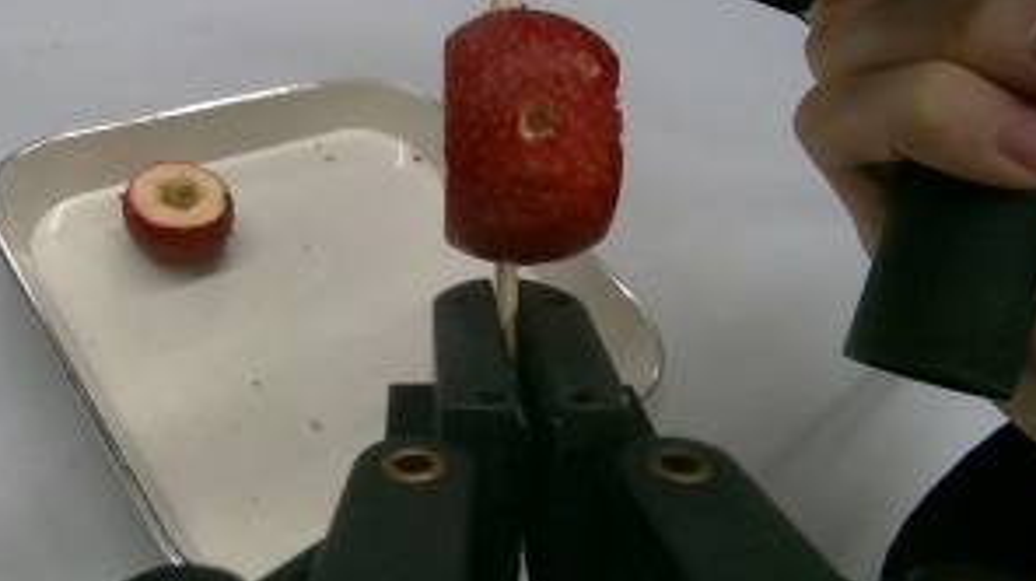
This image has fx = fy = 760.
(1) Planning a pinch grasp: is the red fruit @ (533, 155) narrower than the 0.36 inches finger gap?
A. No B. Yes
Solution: A.
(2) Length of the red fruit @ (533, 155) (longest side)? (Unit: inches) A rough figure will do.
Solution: 1 inch.
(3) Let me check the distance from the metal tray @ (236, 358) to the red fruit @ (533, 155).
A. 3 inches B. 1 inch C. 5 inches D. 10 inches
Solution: C.
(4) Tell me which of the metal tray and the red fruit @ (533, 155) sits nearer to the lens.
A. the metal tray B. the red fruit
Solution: B.
